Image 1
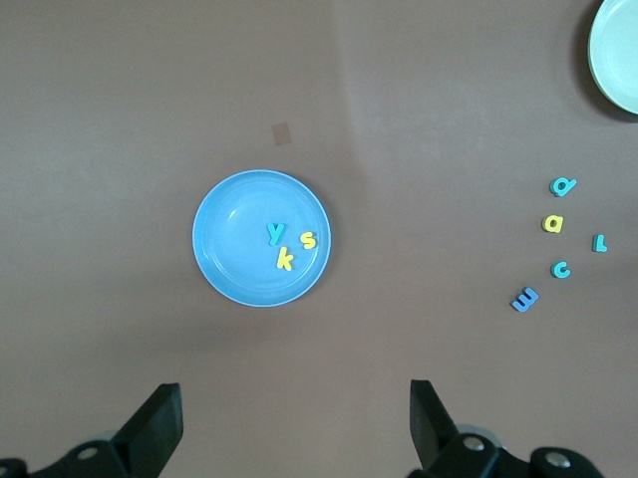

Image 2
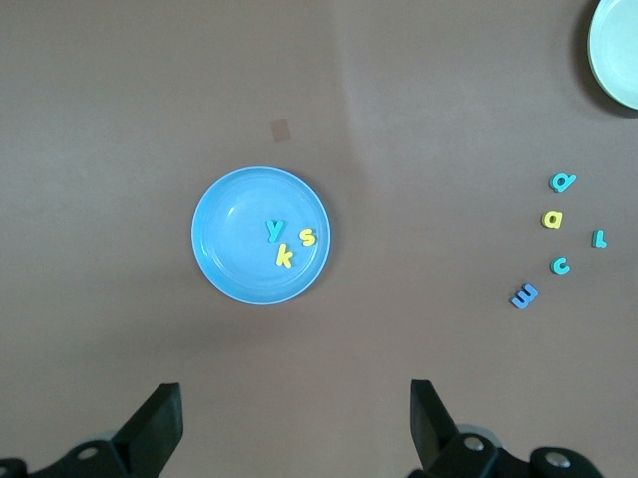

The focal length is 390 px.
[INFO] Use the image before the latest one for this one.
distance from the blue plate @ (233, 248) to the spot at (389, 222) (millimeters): 233
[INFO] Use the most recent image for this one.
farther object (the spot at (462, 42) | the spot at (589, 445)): spot at (589, 445)
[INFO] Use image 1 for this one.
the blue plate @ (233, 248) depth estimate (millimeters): 571
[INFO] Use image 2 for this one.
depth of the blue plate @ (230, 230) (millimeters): 567
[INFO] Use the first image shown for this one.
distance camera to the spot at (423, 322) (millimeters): 592
